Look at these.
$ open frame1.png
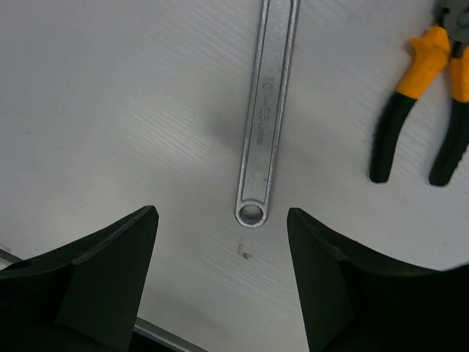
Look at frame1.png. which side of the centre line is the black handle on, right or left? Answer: Right.
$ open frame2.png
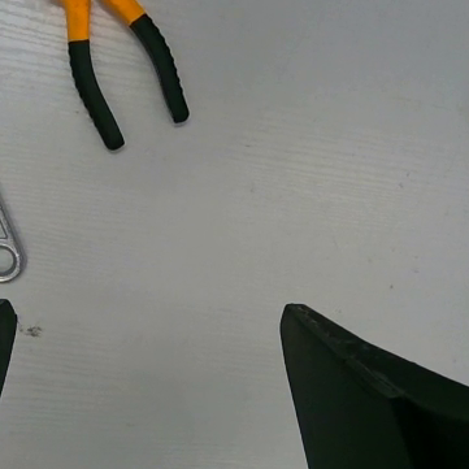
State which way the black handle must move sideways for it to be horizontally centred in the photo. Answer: Right.
